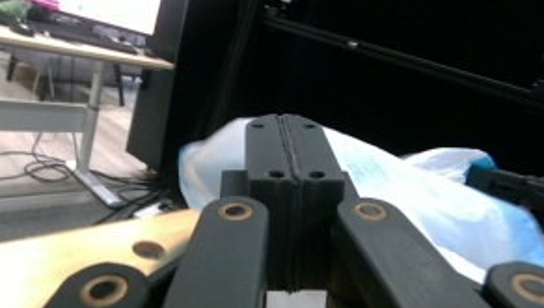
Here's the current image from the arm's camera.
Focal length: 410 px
the surface at <386, 10> observed depth	1.4 metres
depth offset the surface at <40, 112> relative to the surface at <278, 25>	0.3 metres
closer: the surface at <28, 172> or the surface at <19, 58>	The surface at <28, 172>
dist the surface at <28, 172> to the surface at <40, 112>	0.3 metres
estimated depth of the surface at <211, 111>	1.8 metres
the surface at <498, 90> z distance from camera	1.1 metres
the surface at <19, 58> → the surface at <211, 111> length	2.5 metres
